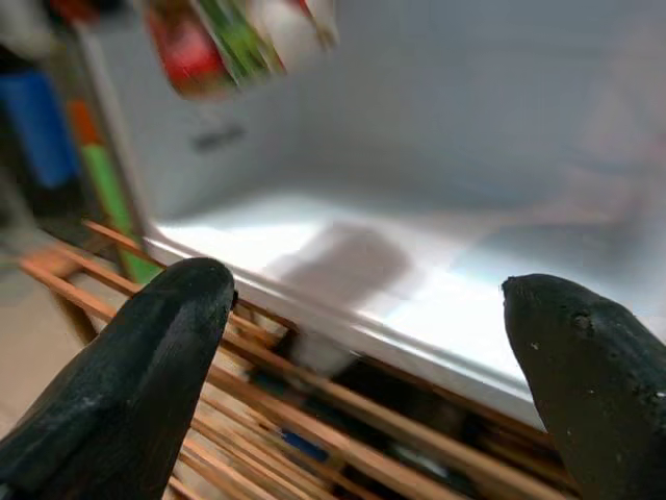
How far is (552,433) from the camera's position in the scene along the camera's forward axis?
8.4cm

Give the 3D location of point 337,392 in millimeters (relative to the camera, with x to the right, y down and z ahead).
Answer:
(3, 94, 269)

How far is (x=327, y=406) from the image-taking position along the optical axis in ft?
0.901

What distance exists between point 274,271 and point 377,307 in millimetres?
82

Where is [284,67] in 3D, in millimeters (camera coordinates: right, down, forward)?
(-19, -69, 161)

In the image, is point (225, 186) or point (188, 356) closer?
point (188, 356)

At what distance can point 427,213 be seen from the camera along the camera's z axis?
365 millimetres

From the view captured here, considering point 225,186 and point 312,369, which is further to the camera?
point 225,186

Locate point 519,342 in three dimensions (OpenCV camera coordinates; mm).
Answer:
(42, 22, 95)

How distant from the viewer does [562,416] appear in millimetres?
80

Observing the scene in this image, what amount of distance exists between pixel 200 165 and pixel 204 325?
319 millimetres

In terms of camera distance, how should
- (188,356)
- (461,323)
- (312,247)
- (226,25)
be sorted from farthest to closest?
1. (312,247)
2. (461,323)
3. (226,25)
4. (188,356)

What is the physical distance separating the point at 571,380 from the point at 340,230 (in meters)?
0.280

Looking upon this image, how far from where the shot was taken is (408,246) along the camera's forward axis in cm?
33.0

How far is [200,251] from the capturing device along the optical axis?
335 mm

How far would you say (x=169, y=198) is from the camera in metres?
0.358

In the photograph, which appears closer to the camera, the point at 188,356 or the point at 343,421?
the point at 188,356

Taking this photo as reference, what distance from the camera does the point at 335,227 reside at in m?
0.355

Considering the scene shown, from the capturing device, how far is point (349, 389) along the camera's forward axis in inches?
11.30

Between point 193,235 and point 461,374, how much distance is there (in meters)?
0.235

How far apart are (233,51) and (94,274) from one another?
0.983 feet

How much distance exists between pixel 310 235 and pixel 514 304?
0.259 meters

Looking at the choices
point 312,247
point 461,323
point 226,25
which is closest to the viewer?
point 226,25
